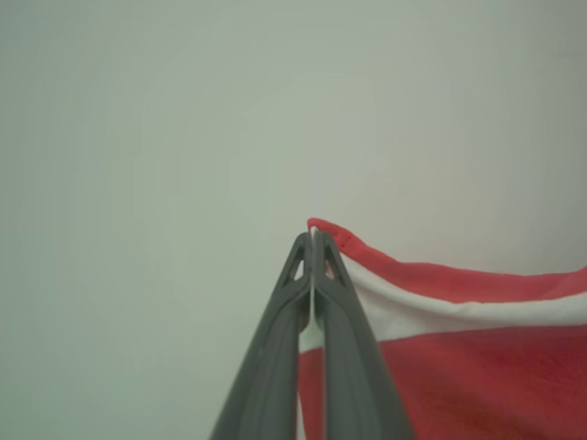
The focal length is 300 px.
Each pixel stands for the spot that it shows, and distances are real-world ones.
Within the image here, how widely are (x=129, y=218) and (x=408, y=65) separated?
0.360 metres

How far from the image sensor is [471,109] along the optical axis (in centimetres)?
35.1

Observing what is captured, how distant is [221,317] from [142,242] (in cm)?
11.6

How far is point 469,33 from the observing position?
0.348 metres

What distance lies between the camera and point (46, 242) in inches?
11.89

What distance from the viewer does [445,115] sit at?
35.2cm

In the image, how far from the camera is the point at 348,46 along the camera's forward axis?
1.141 ft

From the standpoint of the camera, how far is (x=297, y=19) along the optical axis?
13.68 inches

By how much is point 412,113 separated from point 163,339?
381mm

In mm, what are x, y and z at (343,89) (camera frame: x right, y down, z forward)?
(58, -152, 348)

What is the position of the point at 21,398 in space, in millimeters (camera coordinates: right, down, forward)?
(-260, 170, 272)

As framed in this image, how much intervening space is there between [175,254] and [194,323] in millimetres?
77

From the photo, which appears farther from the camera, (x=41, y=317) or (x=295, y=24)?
(x=295, y=24)

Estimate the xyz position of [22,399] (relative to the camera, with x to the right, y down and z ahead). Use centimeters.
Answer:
(-25.8, 17.1, 27.2)

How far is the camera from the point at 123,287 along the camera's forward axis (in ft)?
1.023

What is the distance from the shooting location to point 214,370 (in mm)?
317

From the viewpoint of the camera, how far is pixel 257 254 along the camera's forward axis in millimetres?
334

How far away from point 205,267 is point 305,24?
0.980ft

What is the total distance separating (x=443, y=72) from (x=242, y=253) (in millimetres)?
319
